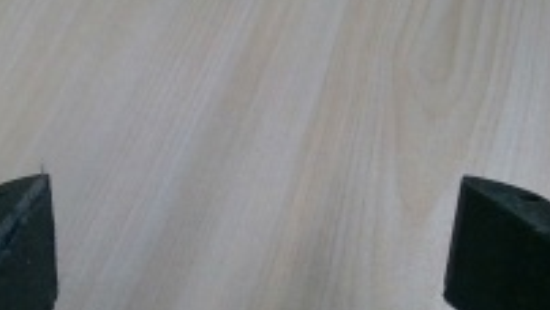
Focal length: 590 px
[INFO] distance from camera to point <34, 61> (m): 0.197
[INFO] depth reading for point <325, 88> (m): 0.199
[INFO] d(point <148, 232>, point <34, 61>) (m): 0.079
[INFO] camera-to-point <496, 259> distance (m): 0.093
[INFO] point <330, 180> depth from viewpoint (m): 0.179
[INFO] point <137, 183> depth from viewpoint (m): 0.174
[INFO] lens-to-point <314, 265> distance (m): 0.164
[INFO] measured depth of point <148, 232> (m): 0.165
